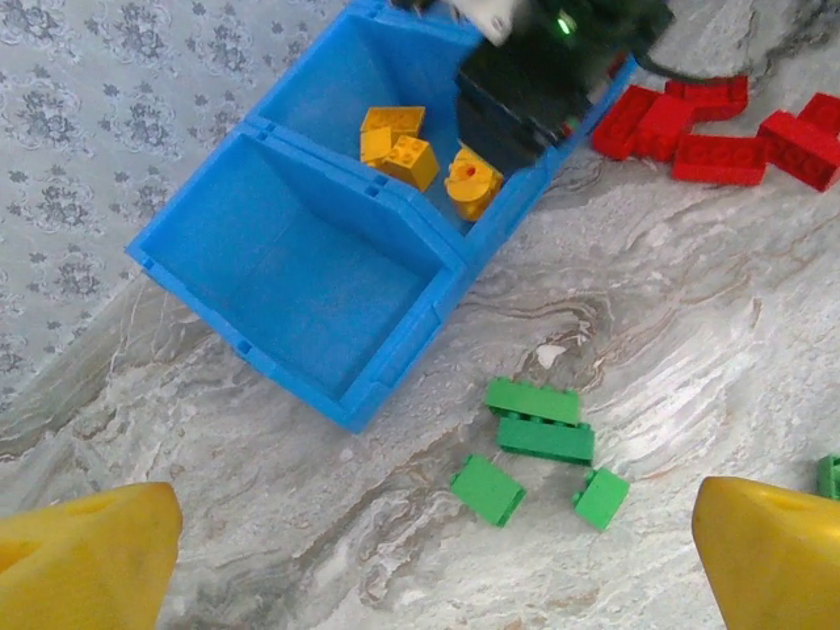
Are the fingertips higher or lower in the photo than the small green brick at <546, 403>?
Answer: Lower.
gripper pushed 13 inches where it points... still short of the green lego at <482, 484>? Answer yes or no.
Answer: No.
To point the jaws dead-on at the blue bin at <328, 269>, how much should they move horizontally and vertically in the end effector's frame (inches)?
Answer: 4 inches left, 4 inches down.
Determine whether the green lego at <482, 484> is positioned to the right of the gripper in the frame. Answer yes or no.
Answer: Yes.
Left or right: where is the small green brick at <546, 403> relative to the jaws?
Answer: Right.
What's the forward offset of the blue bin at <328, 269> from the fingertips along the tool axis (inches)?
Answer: 16 inches.
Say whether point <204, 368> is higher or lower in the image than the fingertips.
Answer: Higher.
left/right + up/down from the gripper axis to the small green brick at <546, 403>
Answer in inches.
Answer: 3 inches right, 5 inches down.
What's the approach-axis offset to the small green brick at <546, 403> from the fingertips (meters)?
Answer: 0.22 meters.
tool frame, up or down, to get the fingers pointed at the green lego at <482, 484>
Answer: Down.
